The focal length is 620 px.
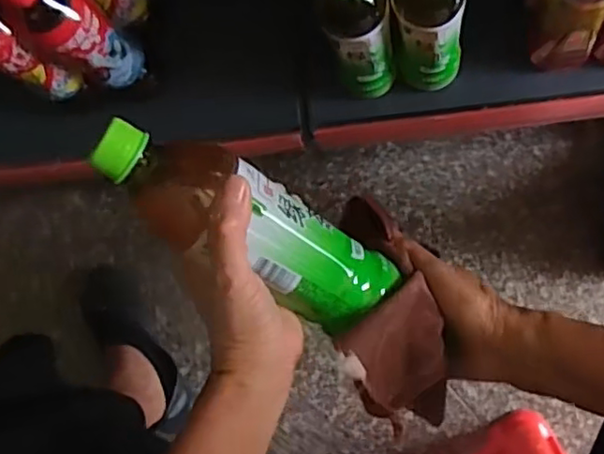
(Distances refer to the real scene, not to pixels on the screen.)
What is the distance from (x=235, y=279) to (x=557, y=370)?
0.200 m

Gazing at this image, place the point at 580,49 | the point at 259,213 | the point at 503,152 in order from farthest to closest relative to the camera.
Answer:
the point at 503,152 > the point at 580,49 > the point at 259,213

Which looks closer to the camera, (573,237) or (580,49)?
(580,49)

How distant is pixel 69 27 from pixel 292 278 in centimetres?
40.1

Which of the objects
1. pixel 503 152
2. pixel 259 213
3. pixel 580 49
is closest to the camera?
pixel 259 213

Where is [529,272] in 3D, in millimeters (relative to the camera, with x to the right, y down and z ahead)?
(307, 62, 789)

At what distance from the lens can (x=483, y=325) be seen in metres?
0.377

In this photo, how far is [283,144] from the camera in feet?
2.370

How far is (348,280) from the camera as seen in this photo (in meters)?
0.382

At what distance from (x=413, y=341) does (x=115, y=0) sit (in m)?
0.524

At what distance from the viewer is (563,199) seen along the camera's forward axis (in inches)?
31.40

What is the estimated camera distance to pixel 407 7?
1.811 ft

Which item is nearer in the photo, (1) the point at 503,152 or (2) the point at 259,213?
(2) the point at 259,213

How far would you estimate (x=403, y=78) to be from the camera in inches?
28.35

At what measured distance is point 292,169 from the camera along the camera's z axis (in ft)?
2.957

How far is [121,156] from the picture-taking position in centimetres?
34.5

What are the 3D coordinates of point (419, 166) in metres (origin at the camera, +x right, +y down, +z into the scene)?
(0.166, -0.081, 0.844)

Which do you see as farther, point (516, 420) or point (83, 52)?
point (516, 420)

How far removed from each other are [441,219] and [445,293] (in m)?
0.451

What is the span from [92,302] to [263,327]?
0.627 m

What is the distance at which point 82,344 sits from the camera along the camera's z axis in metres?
0.906

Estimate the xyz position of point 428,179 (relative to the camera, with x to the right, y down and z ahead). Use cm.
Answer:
(17.8, -6.3, 83.9)

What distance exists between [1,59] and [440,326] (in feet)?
1.673
